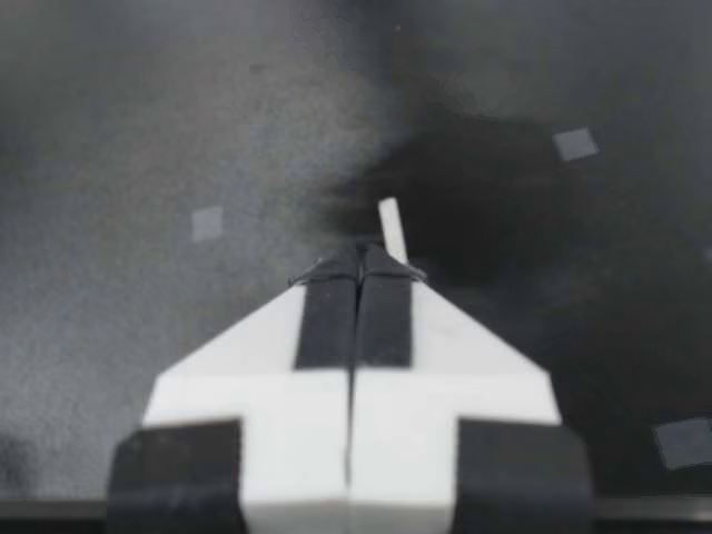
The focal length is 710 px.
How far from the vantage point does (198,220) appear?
0.43 metres

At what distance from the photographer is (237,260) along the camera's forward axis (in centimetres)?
40.6

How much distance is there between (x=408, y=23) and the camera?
0.47 m

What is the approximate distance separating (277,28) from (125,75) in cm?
11.2

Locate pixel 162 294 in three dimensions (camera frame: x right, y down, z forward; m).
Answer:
(-0.109, 0.010, 0.406)

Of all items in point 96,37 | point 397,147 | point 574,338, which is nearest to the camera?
point 574,338

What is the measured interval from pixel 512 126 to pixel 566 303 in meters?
0.12

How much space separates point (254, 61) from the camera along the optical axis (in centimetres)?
47.9

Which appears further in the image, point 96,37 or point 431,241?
point 96,37

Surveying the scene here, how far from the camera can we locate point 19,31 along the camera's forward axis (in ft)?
1.79

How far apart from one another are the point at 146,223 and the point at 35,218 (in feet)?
0.25

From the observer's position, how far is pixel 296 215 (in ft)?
1.35

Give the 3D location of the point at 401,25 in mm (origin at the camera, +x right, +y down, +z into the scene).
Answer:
(32, -168, 470)

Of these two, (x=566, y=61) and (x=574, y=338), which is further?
(x=566, y=61)

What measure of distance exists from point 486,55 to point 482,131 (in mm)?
61

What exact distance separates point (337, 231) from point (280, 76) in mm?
132

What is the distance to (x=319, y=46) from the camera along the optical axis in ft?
1.56

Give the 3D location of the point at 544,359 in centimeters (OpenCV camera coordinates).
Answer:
(9.3, 4.0, 34.3)

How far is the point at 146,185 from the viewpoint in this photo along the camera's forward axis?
446mm

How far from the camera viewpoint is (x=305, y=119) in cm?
44.5

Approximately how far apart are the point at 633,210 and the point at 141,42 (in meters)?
0.36

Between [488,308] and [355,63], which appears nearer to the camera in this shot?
[488,308]

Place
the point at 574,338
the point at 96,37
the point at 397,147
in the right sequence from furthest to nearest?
the point at 96,37 → the point at 397,147 → the point at 574,338
